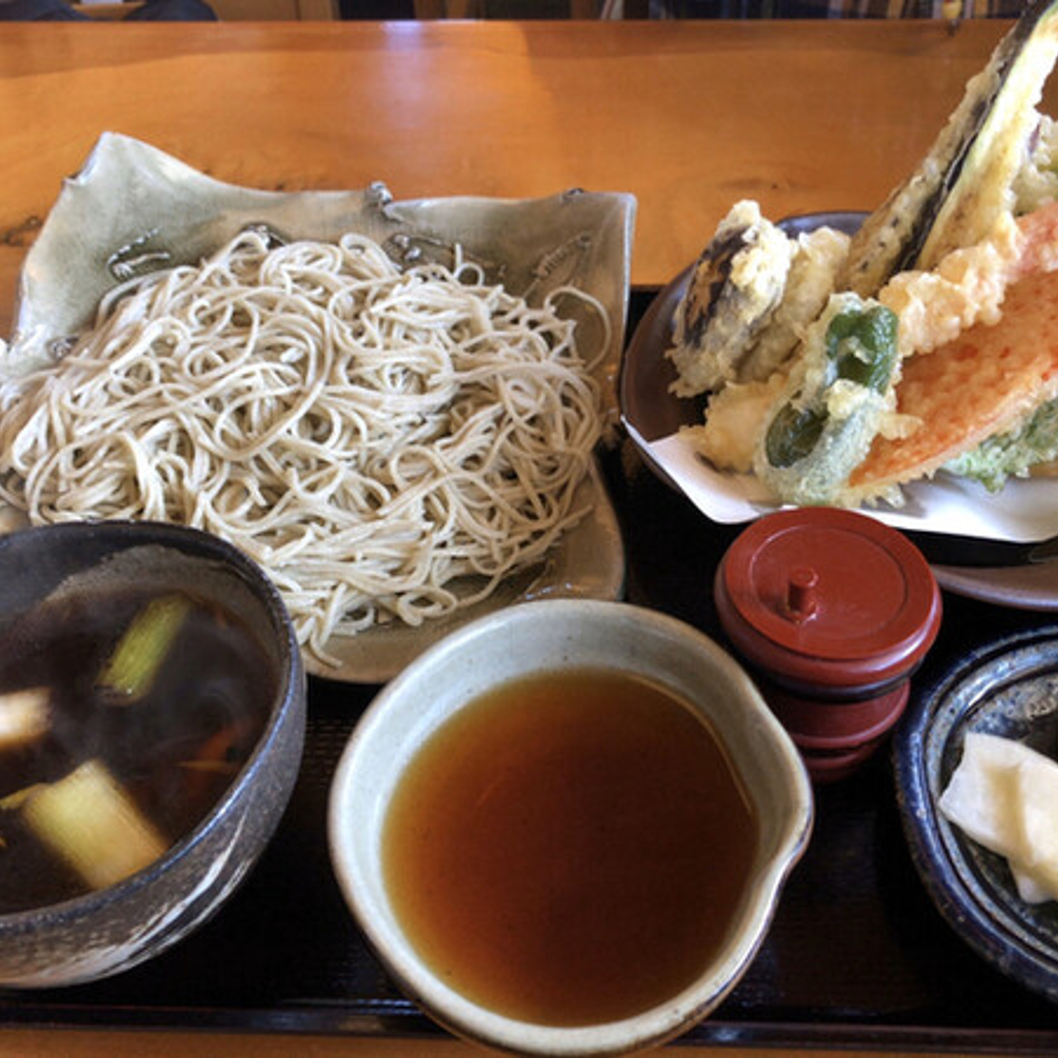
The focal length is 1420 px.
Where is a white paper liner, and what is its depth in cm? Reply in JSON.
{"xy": [1040, 494], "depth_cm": 40.9}
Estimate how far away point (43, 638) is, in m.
0.355
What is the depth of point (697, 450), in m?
0.408
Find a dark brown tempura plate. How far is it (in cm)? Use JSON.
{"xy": [988, 560], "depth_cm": 39.1}
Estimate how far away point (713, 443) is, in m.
0.407
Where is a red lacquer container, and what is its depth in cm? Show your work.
Position in the image: (828, 626)
Edges: (802, 509), (859, 762)
Size in the image = √((859 − 802)² + (762 − 509)²) = 259 px
Actual size ≈ 6.3 cm
Depth = focal length × actual size / size in the image = 1420 × 6.3 / 259 = 34.5 cm
